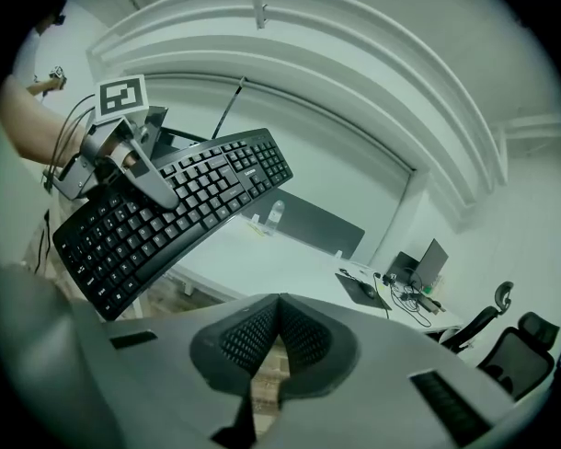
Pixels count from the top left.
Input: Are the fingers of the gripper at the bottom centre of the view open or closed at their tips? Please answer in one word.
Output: Closed
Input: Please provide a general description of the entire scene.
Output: The wide-angle view shows a bright, white-walled room with a long white table, on which a clear bottle and computer equipment are visible. At the upper left, a gripper bearing a black-and-white square marker holds a black keyboard, while the fingers of another gripper appear at the bottom centre. Dark office chairs stand at the right.
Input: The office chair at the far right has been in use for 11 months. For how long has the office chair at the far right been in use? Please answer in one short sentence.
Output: The office chair at the far right has been in use for 11 months.
Input: Quick sanity check: pixel (387,234) more than 50 centimetres out from the camera? True or false?
Output: true
Input: Give the range difference of pixel (227,274) relative to the keyboard at (170,215).
Output: 16.7 centimetres
Input: does pixel (297,106) sit closer to the lens than pixel (241,166) does
True or false?
Output: false
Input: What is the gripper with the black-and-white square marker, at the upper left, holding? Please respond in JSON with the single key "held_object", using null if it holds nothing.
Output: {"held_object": "black keyboard"}
